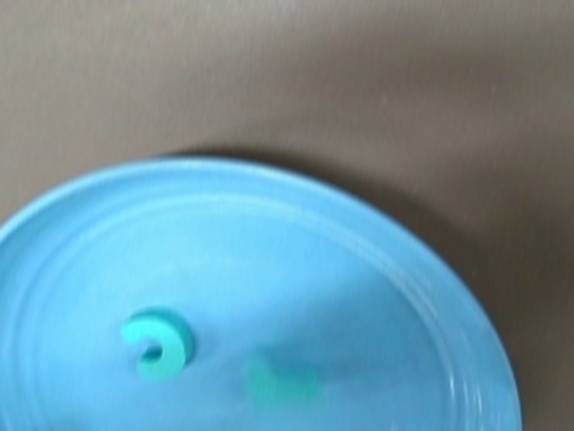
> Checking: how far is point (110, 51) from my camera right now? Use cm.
approximately 20 cm
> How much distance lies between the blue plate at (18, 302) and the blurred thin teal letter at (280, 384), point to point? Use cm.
approximately 9 cm
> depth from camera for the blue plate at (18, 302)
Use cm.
approximately 22 cm
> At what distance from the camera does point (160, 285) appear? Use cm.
approximately 22 cm
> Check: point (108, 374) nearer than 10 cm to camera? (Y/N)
N
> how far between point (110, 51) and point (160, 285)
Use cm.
approximately 8 cm
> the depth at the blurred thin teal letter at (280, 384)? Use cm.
approximately 22 cm
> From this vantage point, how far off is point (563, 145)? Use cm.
approximately 19 cm
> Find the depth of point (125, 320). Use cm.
approximately 22 cm
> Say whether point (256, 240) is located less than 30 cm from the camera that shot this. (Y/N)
Y
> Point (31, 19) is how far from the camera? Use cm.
approximately 20 cm
